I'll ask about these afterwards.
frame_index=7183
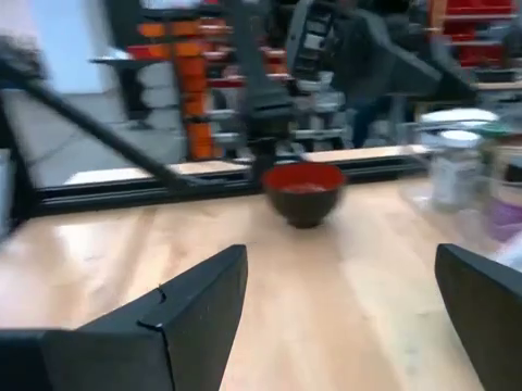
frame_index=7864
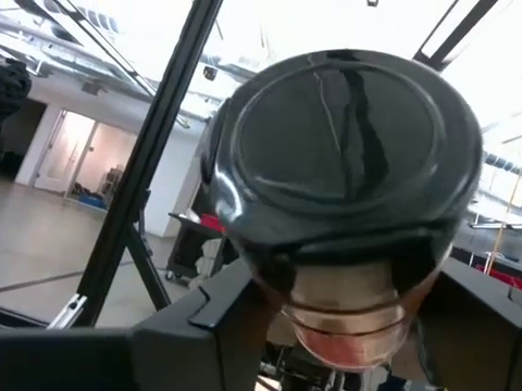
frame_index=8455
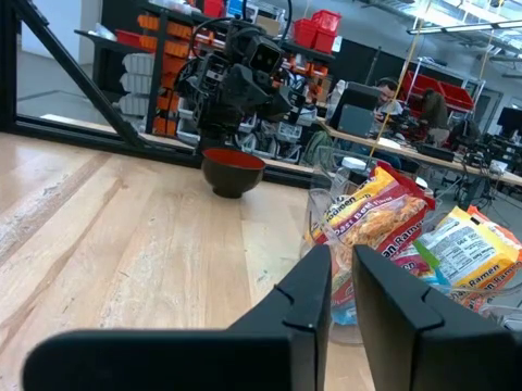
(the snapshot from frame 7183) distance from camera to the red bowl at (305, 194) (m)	0.434
